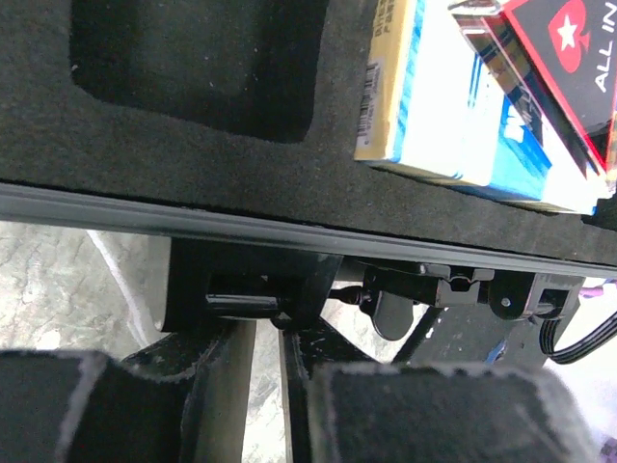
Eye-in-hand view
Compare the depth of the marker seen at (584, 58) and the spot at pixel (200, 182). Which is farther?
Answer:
marker seen at (584, 58)
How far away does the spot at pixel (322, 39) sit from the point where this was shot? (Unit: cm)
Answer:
7.6
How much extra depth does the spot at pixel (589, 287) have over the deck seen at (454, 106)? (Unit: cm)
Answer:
23.0
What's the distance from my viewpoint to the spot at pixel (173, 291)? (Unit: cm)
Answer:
8.6
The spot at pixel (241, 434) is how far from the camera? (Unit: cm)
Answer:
11.2
